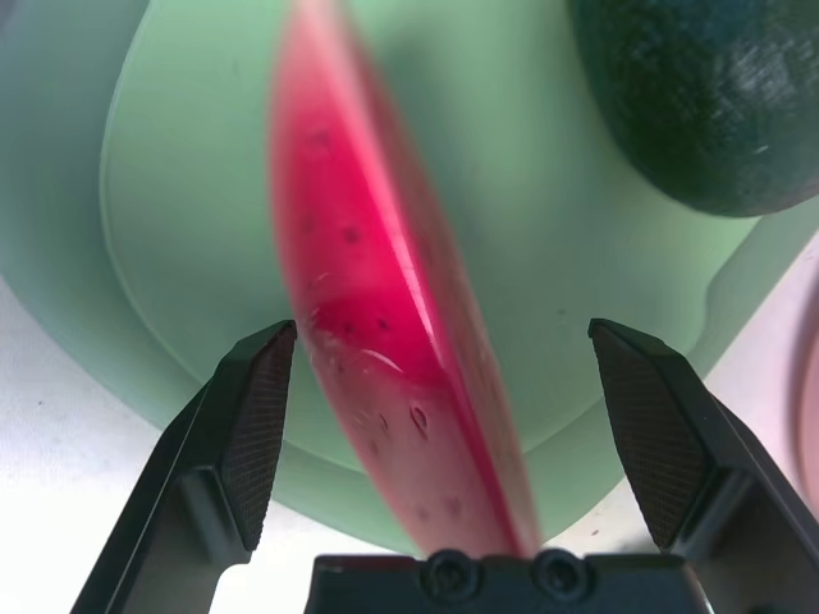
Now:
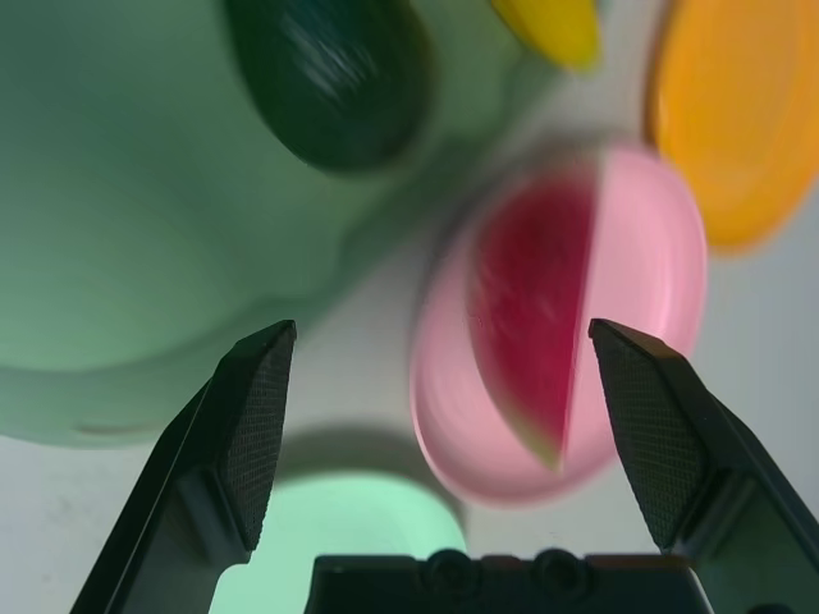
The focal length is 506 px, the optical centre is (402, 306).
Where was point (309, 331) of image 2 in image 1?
hidden
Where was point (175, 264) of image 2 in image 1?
[535, 354]
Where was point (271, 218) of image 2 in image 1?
[629, 285]
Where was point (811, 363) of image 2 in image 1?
out of view
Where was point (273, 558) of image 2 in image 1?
out of view
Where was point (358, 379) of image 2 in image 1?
hidden
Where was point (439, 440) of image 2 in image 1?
out of view
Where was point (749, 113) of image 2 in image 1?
out of view
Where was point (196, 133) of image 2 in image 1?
[545, 207]
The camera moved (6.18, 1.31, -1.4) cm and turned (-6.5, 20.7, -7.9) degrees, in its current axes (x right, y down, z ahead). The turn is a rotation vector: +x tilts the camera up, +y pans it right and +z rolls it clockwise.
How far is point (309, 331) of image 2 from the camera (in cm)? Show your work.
In image 1: hidden, so can't triangulate
Depth by eye: about 20.7 cm
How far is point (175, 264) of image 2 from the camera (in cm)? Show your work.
In image 1: (535, 354)
Lens distortion: small
Without the rotation = (535, 354) rotated by (6.5, -20.7, 7.9) degrees = (346, 300)
Shift in x = 346 - 175 = 171 px
Pixels from centre = 346 - 402 = -56 px
Depth = (focal length * move right - pixels from centre * move ahead) / shift = (506 * 6.18 - (-56) * (-1.4)) / 171 = (3127.08 - 78.4) / 171 = 3048.68 / 171 = 17.8 cm
